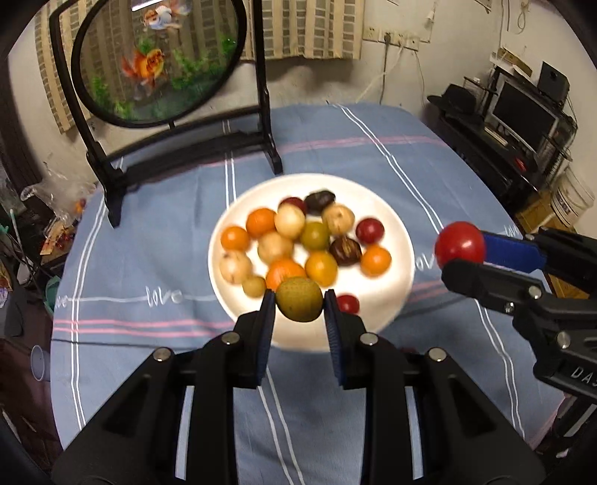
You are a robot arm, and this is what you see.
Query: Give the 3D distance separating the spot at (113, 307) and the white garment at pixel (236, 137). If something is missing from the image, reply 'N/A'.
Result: N/A
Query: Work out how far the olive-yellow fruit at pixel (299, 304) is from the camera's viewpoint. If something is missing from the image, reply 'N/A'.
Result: 113 mm
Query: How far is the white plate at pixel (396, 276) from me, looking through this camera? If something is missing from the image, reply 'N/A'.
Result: 261 mm
